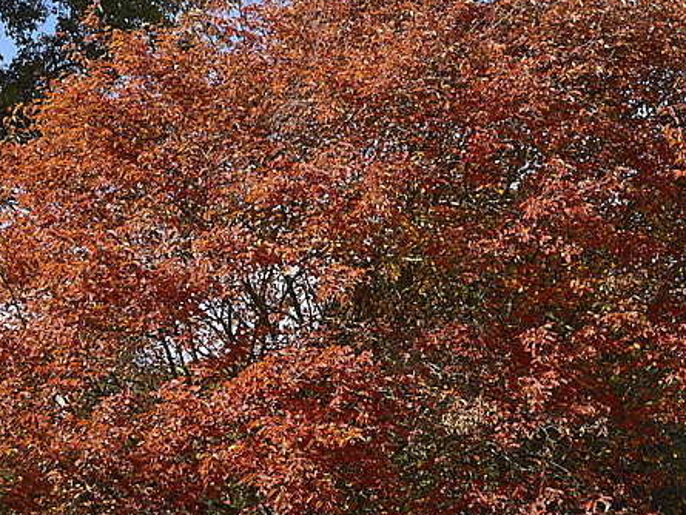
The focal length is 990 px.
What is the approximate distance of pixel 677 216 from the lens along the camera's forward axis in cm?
853

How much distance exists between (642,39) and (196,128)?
3.94 metres

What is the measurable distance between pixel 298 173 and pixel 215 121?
3.65 feet

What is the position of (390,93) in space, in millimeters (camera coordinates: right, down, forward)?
(367, -1256, 7542)

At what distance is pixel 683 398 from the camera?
27.3 feet

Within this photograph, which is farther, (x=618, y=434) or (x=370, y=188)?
(x=618, y=434)

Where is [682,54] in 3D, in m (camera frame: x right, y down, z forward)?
(2.99, -1.79, 8.58)

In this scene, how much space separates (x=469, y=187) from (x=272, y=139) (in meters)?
1.75

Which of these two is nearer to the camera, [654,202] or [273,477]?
[273,477]

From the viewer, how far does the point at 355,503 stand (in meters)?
7.64

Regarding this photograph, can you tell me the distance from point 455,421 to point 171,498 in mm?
2348

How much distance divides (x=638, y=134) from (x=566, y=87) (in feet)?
2.43

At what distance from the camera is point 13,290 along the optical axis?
8.03m

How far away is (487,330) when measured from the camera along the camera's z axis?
7690mm

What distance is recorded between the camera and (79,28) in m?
17.4

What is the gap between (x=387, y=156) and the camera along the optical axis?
25.6 feet

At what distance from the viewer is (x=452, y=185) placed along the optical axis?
26.9ft

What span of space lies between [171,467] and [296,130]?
2.68 m

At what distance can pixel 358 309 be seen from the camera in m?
8.28

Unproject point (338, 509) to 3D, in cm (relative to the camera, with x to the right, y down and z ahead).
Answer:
(-3, 181, 710)
